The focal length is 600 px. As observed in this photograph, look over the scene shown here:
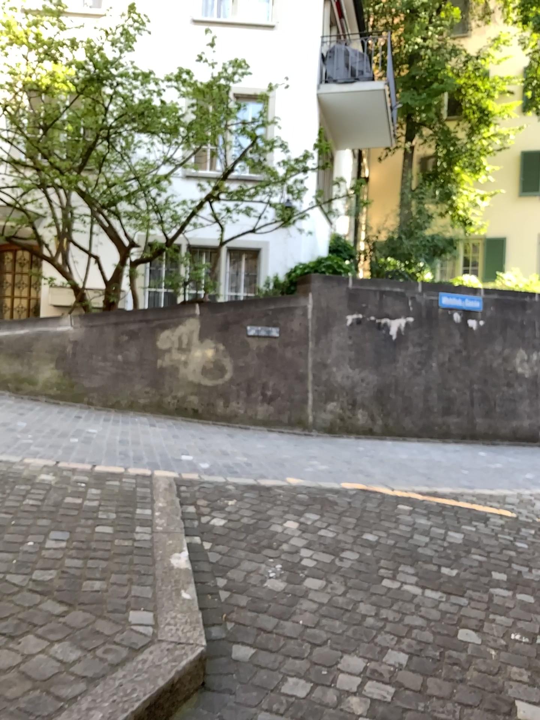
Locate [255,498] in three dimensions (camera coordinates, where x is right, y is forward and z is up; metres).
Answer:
(-0.10, 3.78, -0.87)

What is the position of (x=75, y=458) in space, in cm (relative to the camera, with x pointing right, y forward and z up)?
(-139, 429, -71)

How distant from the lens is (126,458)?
4.49 m

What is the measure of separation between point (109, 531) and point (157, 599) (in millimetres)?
666

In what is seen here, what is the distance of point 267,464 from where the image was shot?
4879mm

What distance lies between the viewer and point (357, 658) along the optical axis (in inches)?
84.5

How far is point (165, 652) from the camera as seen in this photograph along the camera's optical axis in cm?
192

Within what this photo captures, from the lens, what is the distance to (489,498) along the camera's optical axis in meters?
4.53

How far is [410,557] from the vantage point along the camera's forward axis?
3.07m

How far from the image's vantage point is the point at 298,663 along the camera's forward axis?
83.0 inches

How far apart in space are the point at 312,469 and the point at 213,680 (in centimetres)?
287

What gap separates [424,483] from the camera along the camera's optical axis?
4797mm

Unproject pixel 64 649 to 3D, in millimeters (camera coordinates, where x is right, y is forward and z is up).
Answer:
(-633, 1854, -895)

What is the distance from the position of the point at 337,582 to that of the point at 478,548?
3.09 ft

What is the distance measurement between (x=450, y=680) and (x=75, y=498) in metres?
2.06

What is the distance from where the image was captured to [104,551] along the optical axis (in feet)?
8.52
